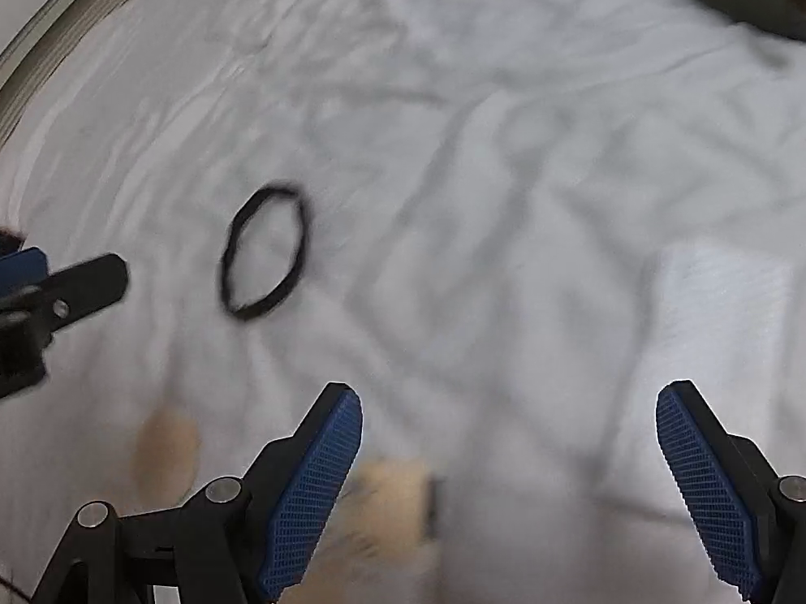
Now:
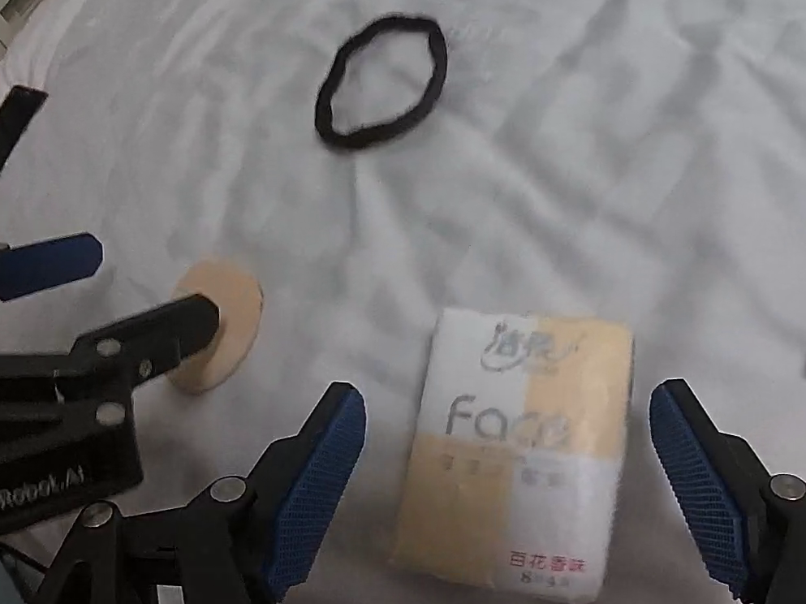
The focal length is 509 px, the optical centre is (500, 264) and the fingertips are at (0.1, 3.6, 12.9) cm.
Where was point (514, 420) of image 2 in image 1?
[341, 538]
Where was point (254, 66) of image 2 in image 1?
[174, 235]
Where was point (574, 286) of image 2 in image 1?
[399, 428]
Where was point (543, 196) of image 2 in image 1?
[377, 354]
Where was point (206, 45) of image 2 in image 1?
[139, 211]
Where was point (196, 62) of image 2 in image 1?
[133, 228]
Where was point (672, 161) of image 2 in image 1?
[477, 311]
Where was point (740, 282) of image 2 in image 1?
[527, 419]
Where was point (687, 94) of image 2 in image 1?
[499, 239]
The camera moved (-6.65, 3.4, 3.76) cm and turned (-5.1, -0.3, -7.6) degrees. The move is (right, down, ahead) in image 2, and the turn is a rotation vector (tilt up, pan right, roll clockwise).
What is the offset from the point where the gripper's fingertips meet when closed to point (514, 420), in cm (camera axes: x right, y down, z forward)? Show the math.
Same point in image 1: (341, 538)
Lens distortion: too large to triangulate
Depth by eye ~ 12.6 cm
Right of the camera = (x - centre x) * depth / focal length = (514 - 500) * 12.6 / 509 = 0.3 cm
Down from the camera = (y - centre y) * depth / focal length = (420 - 264) * 12.6 / 509 = 3.9 cm
From the fingertips = (right, down, depth) - fingertips = (0.3, 3.9, 12.6) - (0.1, 3.6, 12.9) = (0.2, 0.3, -0.3) cm
If I closed now, would that point be between the fingertips? yes
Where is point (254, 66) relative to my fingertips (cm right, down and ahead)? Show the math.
Same point in image 1: (174, 235)
Lens distortion: too large to triangulate
Depth by eye ~ 22.7 cm
Right of the camera ~ -12.8 cm
Down from the camera ~ -10.3 cm
From the fingertips = (right, down, depth) - fingertips = (-12.8, -10.3, 22.7) - (0.1, 3.6, 12.9) = (-12.9, -13.9, 9.8) cm
If I closed now, would that point be between the fingertips? no
